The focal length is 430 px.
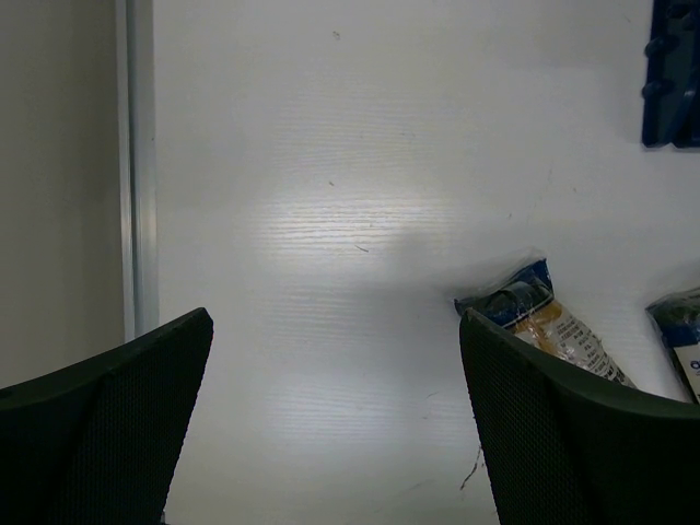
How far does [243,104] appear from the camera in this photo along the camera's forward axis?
0.353m

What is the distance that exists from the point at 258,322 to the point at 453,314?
0.160 m

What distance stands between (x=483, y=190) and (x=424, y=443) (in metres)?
0.207

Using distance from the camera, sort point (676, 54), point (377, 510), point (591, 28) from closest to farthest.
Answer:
point (676, 54) < point (591, 28) < point (377, 510)

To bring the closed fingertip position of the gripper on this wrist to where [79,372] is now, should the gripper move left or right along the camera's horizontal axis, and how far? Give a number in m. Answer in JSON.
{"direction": "left", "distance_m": 0.052}

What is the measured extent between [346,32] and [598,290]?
0.281 m

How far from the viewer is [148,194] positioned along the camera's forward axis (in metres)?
0.369

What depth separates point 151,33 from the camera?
0.362 m

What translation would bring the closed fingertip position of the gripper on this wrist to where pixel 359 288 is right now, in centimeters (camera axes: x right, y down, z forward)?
(1.3, 0.1, 19.8)

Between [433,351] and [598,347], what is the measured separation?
117mm

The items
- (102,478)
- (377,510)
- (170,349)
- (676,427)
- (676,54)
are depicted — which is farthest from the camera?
(377,510)

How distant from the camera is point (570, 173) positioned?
32.2 cm

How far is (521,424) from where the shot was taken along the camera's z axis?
9.1cm

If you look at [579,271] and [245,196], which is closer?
[579,271]

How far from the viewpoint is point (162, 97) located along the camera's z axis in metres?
0.363

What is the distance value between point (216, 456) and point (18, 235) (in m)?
0.269

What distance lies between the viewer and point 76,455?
0.255 ft

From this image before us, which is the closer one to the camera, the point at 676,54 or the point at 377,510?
the point at 676,54

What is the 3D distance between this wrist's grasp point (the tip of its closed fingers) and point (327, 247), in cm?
20.3

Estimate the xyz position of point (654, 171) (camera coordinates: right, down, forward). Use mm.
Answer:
(225, -71, 314)

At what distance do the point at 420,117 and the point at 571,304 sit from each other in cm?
18.5

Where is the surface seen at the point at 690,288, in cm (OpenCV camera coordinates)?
(25.2, 1.6, 31.5)

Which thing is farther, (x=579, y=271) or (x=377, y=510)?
(x=377, y=510)

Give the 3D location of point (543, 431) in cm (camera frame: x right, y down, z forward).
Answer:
(3.6, 3.1, 8.1)

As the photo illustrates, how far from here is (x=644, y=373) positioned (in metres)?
0.322

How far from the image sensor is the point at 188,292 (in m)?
0.368

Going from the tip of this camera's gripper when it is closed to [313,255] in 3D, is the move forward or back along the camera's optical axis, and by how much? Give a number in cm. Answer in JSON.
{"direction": "forward", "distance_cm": 20.2}
